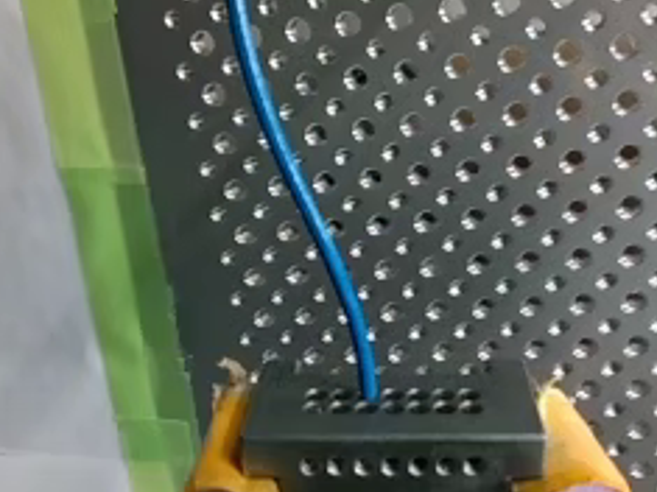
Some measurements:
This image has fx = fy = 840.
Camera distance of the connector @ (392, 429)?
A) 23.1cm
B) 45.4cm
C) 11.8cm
C
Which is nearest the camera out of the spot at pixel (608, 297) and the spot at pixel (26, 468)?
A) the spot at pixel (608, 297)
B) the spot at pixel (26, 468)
A
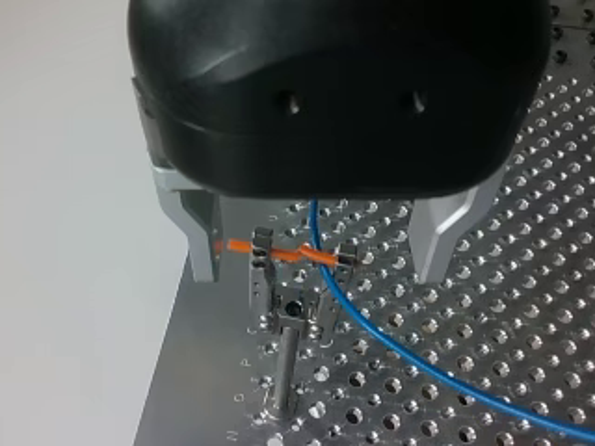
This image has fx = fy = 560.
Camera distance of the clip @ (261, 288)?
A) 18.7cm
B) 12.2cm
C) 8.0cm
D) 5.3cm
A
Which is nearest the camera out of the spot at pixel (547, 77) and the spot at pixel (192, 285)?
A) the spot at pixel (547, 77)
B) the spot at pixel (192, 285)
B
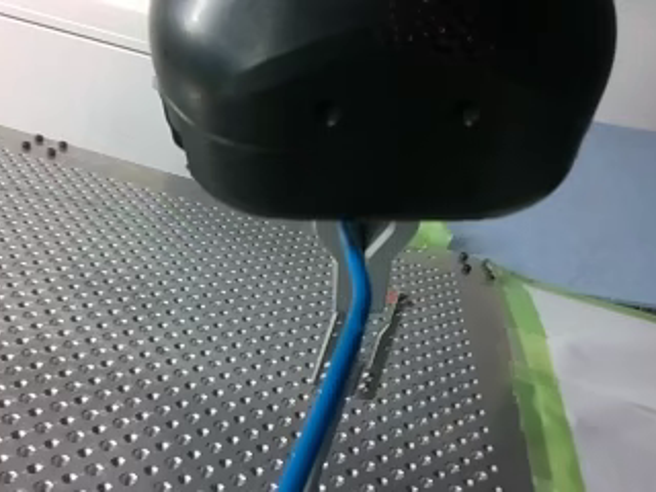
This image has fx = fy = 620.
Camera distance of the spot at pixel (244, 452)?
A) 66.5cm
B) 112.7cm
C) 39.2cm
C
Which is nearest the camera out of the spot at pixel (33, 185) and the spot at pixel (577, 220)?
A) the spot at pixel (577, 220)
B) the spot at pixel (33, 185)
B
